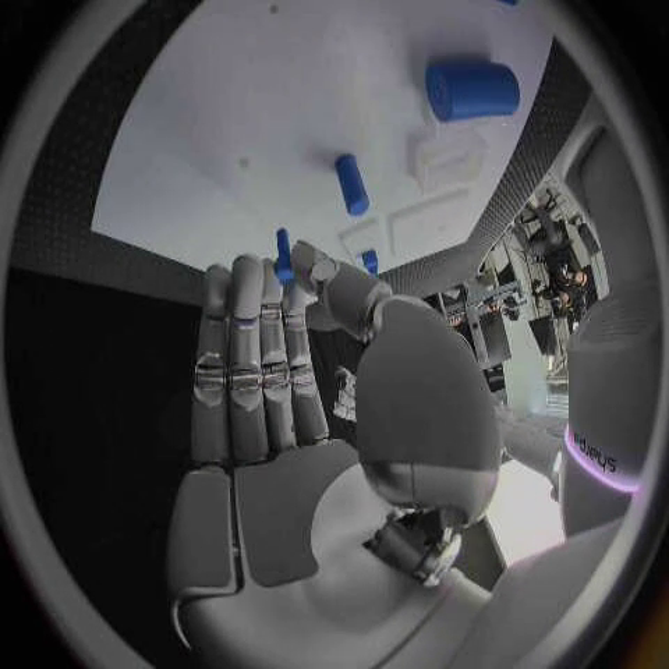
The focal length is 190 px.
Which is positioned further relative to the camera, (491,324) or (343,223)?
(491,324)

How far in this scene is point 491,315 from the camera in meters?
1.09

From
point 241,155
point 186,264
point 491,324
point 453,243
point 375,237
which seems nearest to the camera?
point 241,155

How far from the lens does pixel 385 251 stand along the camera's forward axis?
0.28 metres

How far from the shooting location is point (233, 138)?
8.3 centimetres

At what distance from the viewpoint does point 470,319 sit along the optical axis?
1.05 m

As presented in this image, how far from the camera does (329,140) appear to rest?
0.11m

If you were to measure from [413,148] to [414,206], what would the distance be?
77 mm

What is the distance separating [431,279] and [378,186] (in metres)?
0.42

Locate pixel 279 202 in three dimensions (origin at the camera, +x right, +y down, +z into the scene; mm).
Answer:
(-46, -93, 149)

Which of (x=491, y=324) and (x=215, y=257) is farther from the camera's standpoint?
(x=491, y=324)

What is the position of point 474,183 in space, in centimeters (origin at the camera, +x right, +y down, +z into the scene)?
(17.1, -14.2, 15.7)

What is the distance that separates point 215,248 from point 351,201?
15.0 cm

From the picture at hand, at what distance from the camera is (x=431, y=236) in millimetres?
256

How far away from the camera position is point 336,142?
4.32 inches

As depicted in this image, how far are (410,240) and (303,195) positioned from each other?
7.19 inches

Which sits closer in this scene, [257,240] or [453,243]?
[257,240]

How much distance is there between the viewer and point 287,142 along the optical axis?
0.10 meters

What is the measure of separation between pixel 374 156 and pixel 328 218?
74 mm

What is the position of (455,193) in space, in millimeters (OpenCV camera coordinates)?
(147, -133, 170)

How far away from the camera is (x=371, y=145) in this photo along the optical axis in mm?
116

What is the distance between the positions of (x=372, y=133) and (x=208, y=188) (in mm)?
127

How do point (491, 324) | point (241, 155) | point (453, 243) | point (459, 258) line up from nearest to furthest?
point (241, 155)
point (453, 243)
point (459, 258)
point (491, 324)
